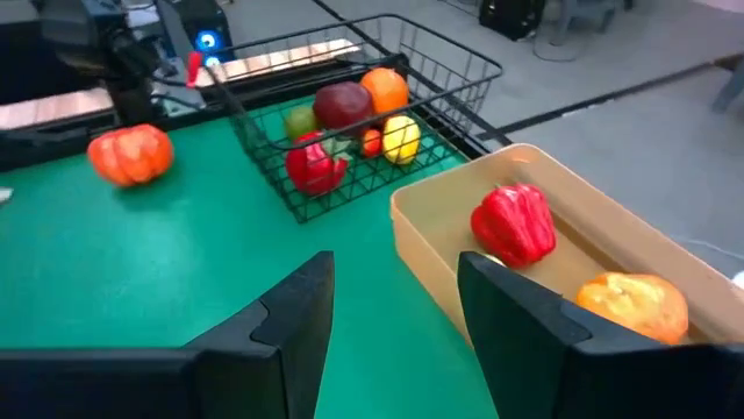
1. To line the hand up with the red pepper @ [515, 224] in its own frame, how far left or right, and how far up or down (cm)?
Move the gripper 12.1 centimetres right and 7.9 centimetres down.
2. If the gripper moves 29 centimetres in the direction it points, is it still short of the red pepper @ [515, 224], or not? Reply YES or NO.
NO.
